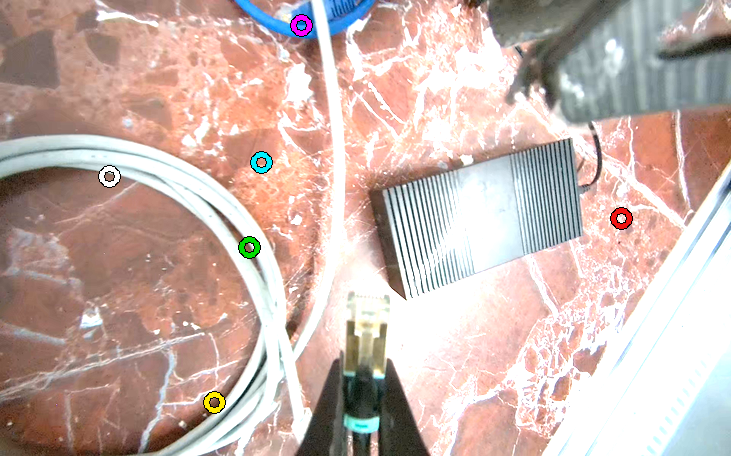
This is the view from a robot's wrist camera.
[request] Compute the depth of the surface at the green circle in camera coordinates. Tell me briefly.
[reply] Approximately 15.9 cm.
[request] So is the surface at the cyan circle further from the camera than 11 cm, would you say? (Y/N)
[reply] Y
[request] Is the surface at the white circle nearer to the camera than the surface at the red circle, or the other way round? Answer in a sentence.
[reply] The surface at the white circle is closest.
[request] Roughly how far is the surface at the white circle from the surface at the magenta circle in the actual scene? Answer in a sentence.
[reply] My estimate is 13.2 cm.
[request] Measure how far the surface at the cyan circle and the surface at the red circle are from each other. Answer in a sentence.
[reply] It's about 29.9 cm.
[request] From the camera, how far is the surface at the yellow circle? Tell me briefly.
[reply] Approximately 16.2 cm.
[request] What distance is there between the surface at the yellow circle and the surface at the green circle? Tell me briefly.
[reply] Around 9.5 cm, point to point.
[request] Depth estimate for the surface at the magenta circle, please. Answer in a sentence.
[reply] It's about 14.5 cm away.
